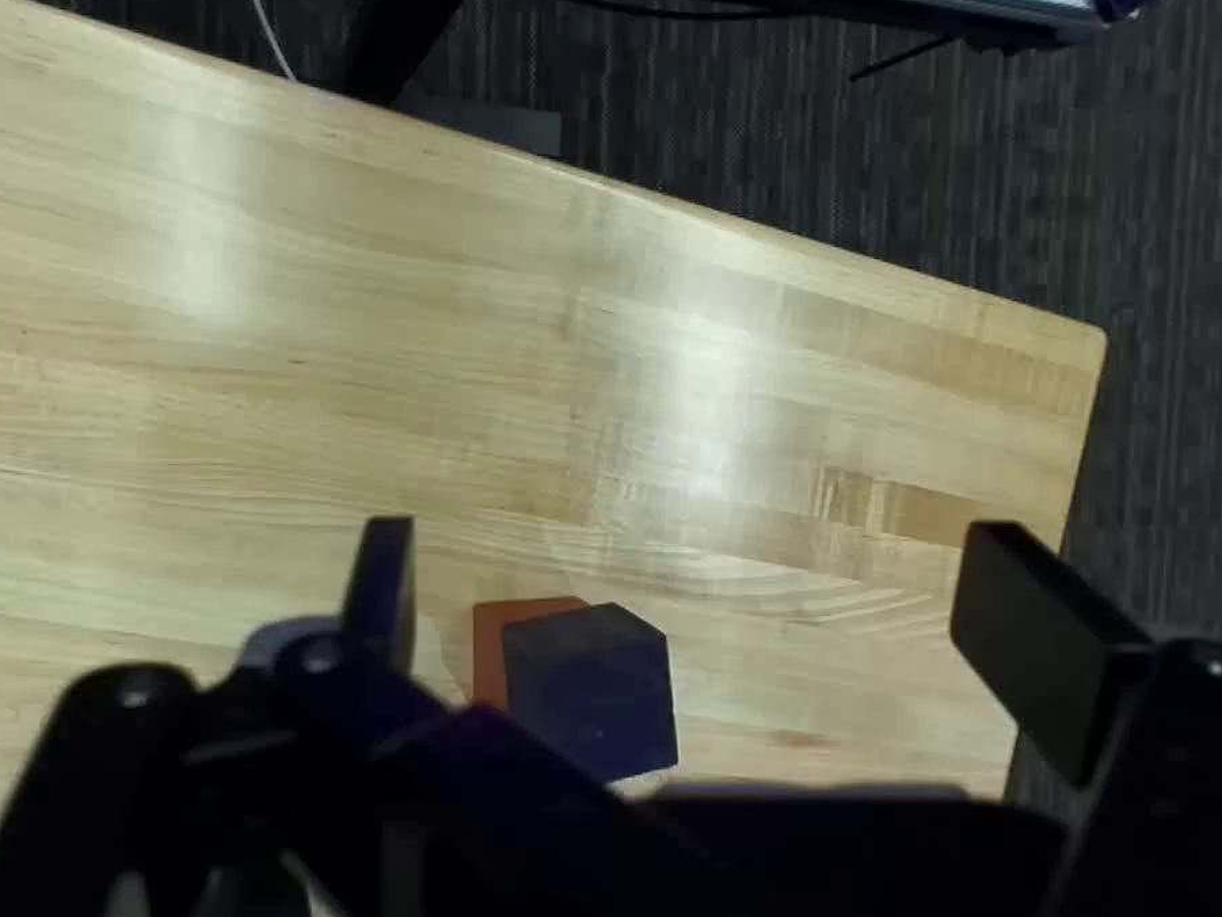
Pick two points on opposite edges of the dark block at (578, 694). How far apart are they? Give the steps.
Actual span ~ 6.1 cm
Edge pixels: (509, 702), (670, 685)
Span in pixels = sqrt((670 - 509)**2 + (702 - 685)**2) = 162 px
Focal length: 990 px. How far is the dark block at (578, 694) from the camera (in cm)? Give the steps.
Distance = focal length * actual span / span in pixels = 990 * 6.1 / 162 = 37.3 cm
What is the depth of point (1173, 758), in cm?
9.1
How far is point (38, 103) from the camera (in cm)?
38.2
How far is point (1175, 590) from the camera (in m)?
1.813
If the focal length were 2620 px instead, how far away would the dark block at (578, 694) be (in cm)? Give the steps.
Distance = focal length * actual span / span in pixels = 2620 * 6.1 / 162 = 98.7 cm
